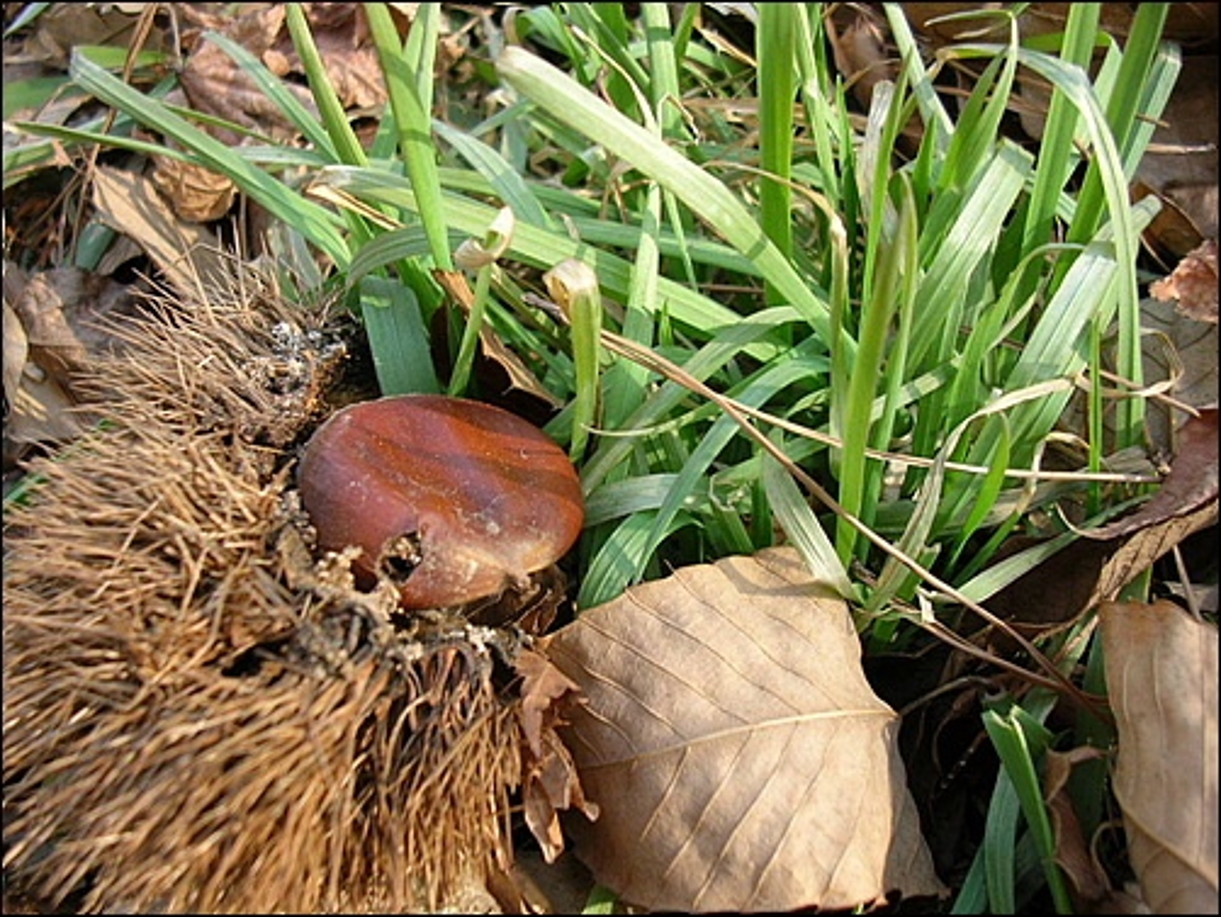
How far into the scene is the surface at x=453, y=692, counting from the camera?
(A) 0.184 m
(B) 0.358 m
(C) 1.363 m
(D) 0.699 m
(A) 0.184 m
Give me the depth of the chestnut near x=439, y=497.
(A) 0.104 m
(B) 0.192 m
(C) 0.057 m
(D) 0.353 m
(B) 0.192 m
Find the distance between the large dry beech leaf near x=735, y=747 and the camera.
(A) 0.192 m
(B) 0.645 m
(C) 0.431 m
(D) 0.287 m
(A) 0.192 m
